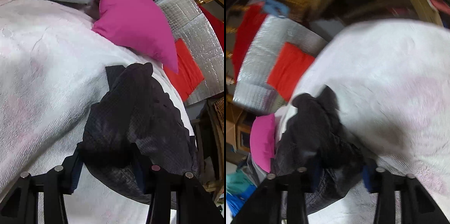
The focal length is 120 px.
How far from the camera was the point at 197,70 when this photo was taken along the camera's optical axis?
726 mm

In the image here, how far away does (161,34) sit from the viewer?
0.33m

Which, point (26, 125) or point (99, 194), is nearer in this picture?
point (26, 125)

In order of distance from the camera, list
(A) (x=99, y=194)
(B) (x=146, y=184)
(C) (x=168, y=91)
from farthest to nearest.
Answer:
1. (C) (x=168, y=91)
2. (A) (x=99, y=194)
3. (B) (x=146, y=184)

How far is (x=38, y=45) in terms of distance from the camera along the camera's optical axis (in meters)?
0.14

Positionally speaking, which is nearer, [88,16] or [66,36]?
[66,36]

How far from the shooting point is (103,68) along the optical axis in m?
0.22

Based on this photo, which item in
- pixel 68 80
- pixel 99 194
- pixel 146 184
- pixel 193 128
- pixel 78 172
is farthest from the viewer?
pixel 193 128

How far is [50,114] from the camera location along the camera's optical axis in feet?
0.40

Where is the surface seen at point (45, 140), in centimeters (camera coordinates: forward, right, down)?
(10.8, -7.0, 3.0)

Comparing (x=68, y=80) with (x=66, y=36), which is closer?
(x=68, y=80)

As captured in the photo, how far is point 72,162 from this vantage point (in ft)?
0.26

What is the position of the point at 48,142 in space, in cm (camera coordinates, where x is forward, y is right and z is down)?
(11.0, -6.8, 3.2)

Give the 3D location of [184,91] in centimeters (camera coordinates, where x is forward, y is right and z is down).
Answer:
(73.7, 53.3, -15.6)

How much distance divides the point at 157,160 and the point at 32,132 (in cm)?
15.5

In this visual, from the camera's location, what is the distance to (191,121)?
3.525ft

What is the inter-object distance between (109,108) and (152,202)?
0.10 meters

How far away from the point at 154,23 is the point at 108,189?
1.554 feet

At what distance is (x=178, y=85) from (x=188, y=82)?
126mm

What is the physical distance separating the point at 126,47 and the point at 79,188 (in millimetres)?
410

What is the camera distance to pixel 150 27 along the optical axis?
29.8cm

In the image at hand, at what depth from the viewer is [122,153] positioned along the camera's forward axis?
4.38 inches

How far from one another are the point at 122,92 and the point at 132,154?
7.6cm
